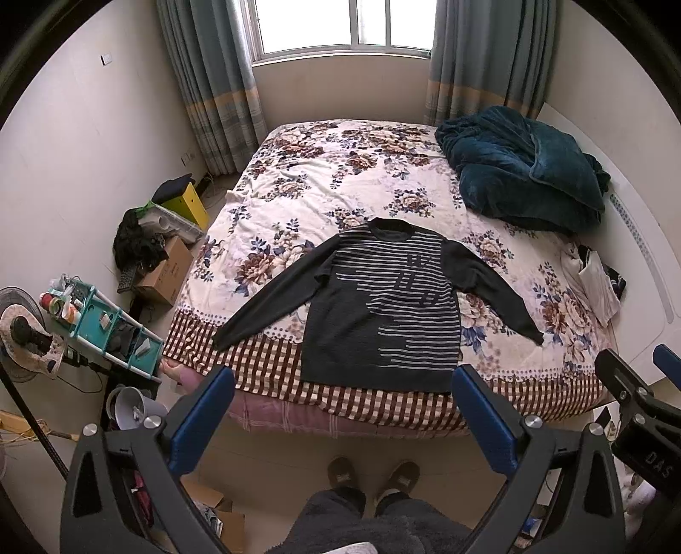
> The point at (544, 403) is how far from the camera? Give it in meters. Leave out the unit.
0.589
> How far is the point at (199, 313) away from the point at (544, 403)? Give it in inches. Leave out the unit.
48.1
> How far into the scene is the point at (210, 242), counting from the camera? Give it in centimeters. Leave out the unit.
103.8
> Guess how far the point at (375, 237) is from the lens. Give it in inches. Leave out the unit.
36.8
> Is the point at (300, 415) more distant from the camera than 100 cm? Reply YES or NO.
NO
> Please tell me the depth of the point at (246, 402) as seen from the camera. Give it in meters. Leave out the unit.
0.670
